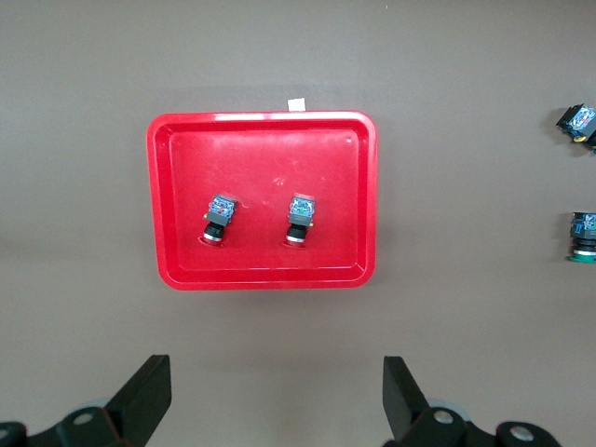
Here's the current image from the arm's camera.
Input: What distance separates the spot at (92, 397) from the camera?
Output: That's 62 cm.
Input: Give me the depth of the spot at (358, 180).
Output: Roughly 55 cm.
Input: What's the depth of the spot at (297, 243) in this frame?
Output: 54 cm.
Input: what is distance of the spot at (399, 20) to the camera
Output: Somewhere near 51 cm.
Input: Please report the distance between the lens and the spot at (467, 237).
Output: About 57 cm.
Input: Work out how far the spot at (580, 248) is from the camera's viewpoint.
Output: Around 56 cm.
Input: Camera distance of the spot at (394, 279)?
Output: About 58 cm from the camera.
